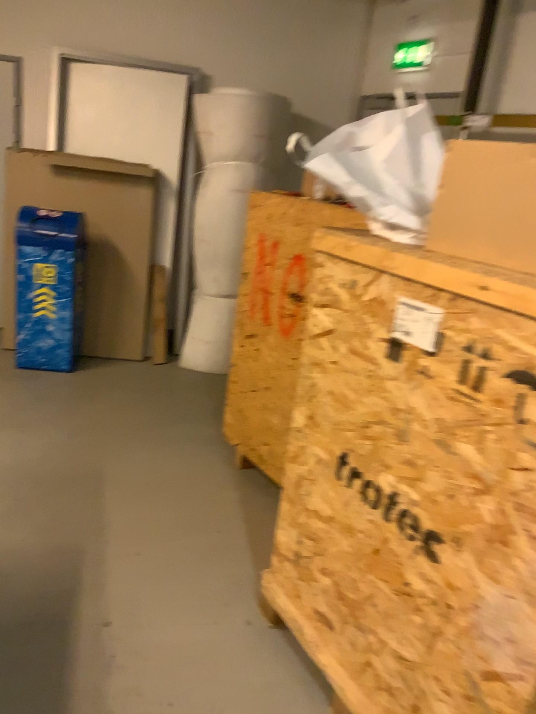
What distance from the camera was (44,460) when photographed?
2.95 m

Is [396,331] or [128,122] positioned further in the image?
[128,122]

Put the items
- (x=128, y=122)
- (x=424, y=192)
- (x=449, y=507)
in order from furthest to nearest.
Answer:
(x=128, y=122) > (x=424, y=192) > (x=449, y=507)

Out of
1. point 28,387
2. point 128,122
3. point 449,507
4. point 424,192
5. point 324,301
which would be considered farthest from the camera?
point 128,122

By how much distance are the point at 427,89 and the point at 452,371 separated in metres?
3.35

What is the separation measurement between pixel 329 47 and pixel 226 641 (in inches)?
168

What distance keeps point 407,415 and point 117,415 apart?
8.15ft

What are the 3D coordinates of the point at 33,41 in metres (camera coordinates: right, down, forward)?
(-1.68, -2.21, 4.26)

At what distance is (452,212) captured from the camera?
1.36m

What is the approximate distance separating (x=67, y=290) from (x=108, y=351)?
26.2 inches

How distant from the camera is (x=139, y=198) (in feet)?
14.1

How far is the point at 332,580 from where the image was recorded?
5.73 ft

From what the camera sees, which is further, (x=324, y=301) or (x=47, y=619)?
(x=47, y=619)

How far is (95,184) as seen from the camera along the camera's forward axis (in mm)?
4250

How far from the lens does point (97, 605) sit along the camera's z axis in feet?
6.76

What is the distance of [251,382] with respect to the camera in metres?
2.91

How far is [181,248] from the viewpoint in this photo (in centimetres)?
465

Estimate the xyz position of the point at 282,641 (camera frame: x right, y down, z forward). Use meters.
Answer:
(0.05, 0.99, 2.00)

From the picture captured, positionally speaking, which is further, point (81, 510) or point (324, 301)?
point (81, 510)

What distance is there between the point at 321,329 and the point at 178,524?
4.29 feet

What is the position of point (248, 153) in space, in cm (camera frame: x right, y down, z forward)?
(-13, -135, 410)

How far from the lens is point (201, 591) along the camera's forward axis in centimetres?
220

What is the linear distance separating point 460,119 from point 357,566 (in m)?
3.08
